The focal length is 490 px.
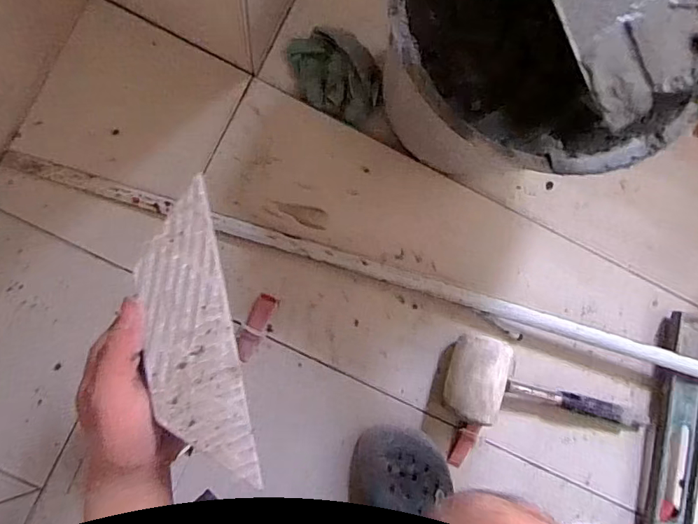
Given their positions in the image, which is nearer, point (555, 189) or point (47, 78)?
point (47, 78)

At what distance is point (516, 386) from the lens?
2.118 ft

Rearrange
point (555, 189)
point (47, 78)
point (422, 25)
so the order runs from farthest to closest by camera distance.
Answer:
point (555, 189)
point (422, 25)
point (47, 78)

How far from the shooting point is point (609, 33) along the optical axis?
1.132 ft

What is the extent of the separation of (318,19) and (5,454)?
2.246 ft

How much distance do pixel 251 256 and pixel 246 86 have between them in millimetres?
219

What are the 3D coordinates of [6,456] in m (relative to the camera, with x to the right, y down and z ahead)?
(-0.407, 0.231, 0.556)

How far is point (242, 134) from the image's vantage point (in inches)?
24.46

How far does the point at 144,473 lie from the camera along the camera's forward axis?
1.033 feet

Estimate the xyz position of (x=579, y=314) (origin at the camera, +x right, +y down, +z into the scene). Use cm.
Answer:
(31.8, 7.2, 69.8)

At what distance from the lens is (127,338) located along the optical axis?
29.5cm

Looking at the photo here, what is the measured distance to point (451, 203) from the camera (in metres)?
0.67

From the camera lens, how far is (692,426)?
0.68 metres

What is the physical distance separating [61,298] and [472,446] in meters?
0.56

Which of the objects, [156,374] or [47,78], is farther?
[47,78]

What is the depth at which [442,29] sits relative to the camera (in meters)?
0.66

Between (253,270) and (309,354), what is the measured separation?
130 millimetres

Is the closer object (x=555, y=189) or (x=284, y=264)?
(x=284, y=264)

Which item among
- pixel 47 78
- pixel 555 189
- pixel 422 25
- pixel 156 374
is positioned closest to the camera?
pixel 156 374

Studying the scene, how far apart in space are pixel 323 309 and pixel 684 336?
488 millimetres

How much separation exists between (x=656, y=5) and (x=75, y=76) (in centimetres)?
60.1

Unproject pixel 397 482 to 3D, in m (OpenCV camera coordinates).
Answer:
(0.057, 0.264, 0.590)

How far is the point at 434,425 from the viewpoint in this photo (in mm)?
649
